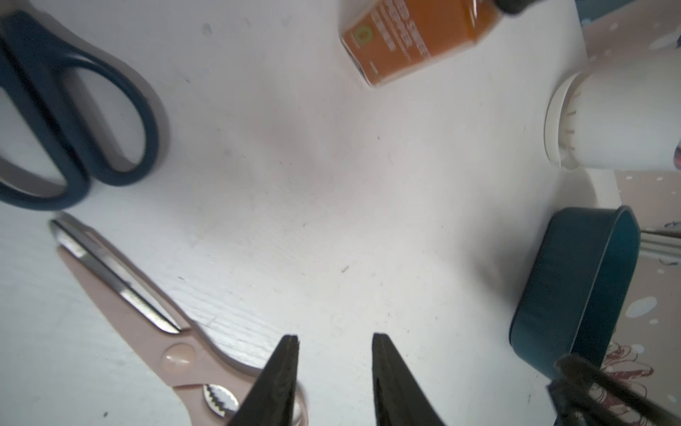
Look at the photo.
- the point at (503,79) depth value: 25.7 cm
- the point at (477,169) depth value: 25.8 cm
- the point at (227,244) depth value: 14.9 cm
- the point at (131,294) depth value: 12.9 cm
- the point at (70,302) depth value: 11.8 cm
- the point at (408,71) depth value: 14.6 cm
